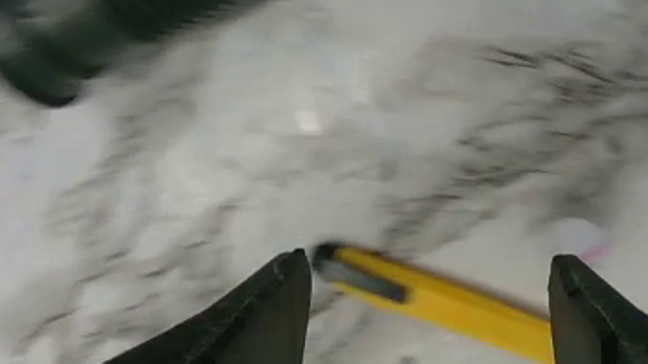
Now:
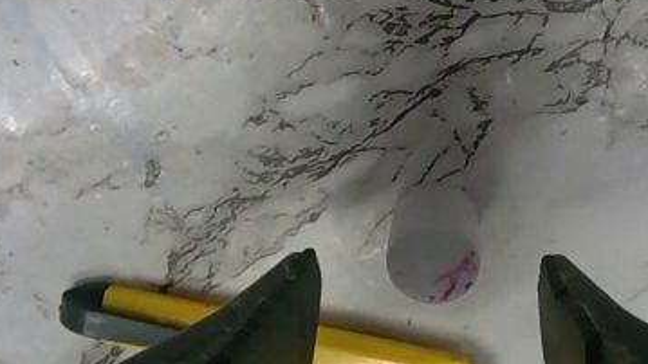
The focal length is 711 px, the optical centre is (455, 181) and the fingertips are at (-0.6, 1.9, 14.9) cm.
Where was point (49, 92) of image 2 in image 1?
[335, 110]
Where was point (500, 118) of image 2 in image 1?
[629, 159]
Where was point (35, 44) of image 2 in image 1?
[334, 79]
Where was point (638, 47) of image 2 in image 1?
out of view
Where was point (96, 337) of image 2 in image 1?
[331, 281]
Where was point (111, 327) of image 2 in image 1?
[343, 274]
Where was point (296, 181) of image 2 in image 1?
[483, 187]
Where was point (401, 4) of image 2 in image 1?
[571, 76]
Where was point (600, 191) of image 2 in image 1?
out of view
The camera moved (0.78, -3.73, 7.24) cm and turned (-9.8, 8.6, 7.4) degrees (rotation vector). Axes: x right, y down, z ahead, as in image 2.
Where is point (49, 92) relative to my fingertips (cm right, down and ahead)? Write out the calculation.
Match in image 1: (335, 110)
Lens distortion: small
Without the rotation = (335, 110) rotated by (9.8, -8.6, -7.4) degrees = (199, 3)
Disparity in x = 199 - 49 = 150 px
Pixels from centre = 199 - 455 = -256 px
Depth = (focal length × move right - pixels from centre × move ahead) / disparity = (711 × 0.78 - (-256) × 7.24) / 150 = (554.58 - (-1853.44)) / 150 = 2408.02 / 150 = 16.1 cm
Right of the camera = (x - centre x) × depth / focal length = (49 - 455) × 16.1 / 711 = -9.2 cm
Down from the camera = (y - centre y) × depth / focal length = (92 - 181) × 16.1 / 711 = -2.0 cm
From the fingertips = (right, down, depth) - fingertips = (-9.2, -2.0, 16.1) - (-0.6, 1.9, 14.9) = (-8.6, -3.9, 1.2) cm
Is that point where the fingertips would close? no
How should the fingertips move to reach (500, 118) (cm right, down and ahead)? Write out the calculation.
Match in image 1: (629, 159)
Lens distortion: small
Without the rotation = (629, 159) rotated by (9.8, -8.6, -7.4) degrees = (510, 22)
Disparity in y = 22 - 118 = -96 px
Pixels from centre = 22 - 181 = -159 px
Depth = (focal length × move down - pixels from centre × move ahead) / disparity = (711 × (-3.73) - (-159) × 7.24) / (-96) = (-2652.03 - (-1151.16)) / (-96) = -1500.87 / (-96) = 15.6 cm
Right of the camera = (x - centre x) × depth / focal length = (500 - 455) × 15.6 / 711 = 1.0 cm
Down from the camera = (y - centre y) × depth / focal length = (118 - 181) × 15.6 / 711 = -1.4 cm
From the fingertips = (right, down, depth) - fingertips = (1.0, -1.4, 15.6) - (-0.6, 1.9, 14.9) = (1.6, -3.3, 0.7) cm
Is that point where the fingertips would close? no
